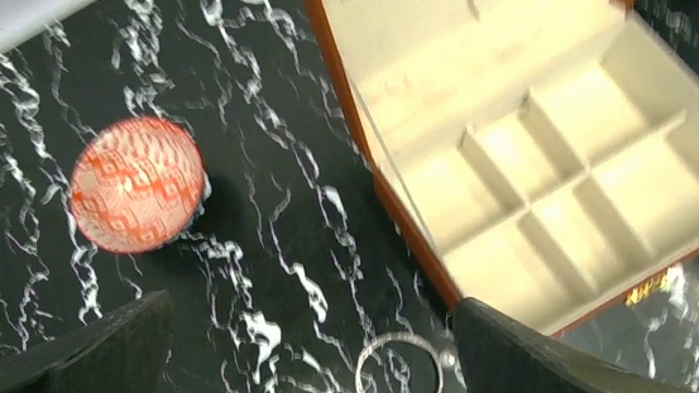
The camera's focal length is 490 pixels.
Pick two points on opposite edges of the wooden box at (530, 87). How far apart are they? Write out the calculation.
Physical size ≈ 22.9 cm
Endpoints: (367, 156), (655, 35)
Apparent size = sqrt((655 - 367)^2 + (156 - 35)^2) = 312 px
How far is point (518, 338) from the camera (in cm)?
10.8
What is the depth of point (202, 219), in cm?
45.0
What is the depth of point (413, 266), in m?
0.410
